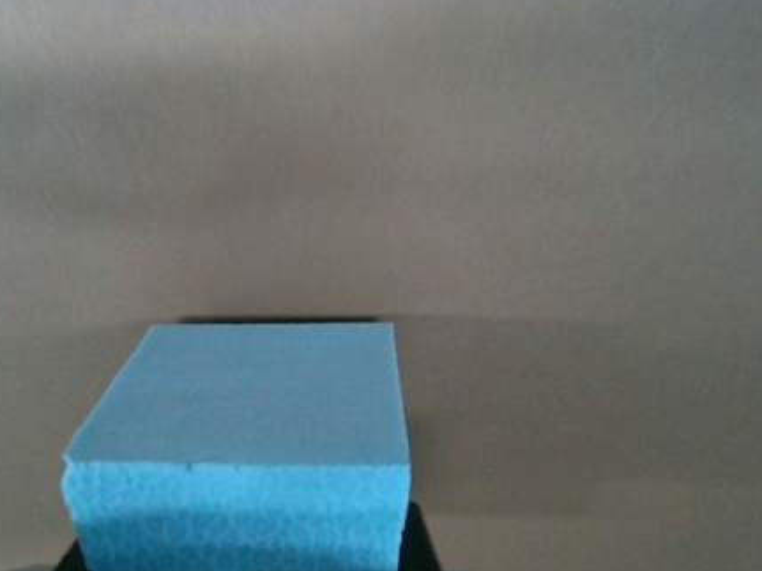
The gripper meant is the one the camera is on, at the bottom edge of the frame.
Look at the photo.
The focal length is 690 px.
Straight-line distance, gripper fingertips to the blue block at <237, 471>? 6.5 cm
